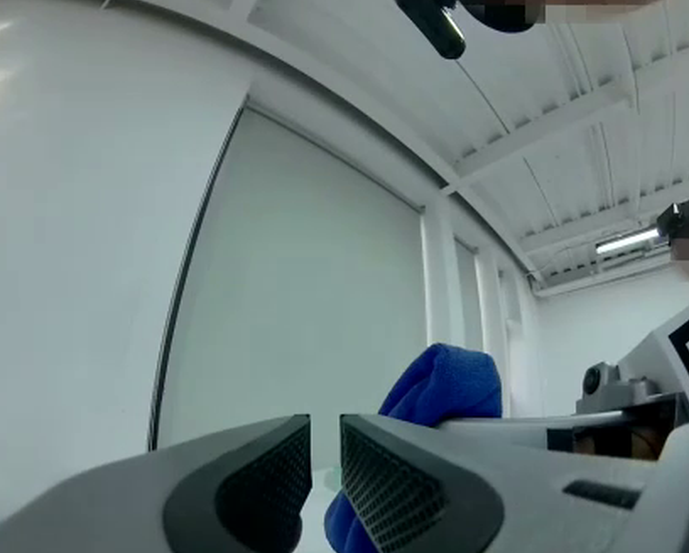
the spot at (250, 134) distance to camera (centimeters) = 126.8
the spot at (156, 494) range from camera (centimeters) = 4.1
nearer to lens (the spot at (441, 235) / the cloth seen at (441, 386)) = cloth seen at (441, 386)
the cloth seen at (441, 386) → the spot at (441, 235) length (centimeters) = 220.3
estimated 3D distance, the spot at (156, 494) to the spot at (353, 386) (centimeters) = 137.5
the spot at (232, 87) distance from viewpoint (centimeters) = 110.8
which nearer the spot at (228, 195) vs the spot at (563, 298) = spot at (228, 195)
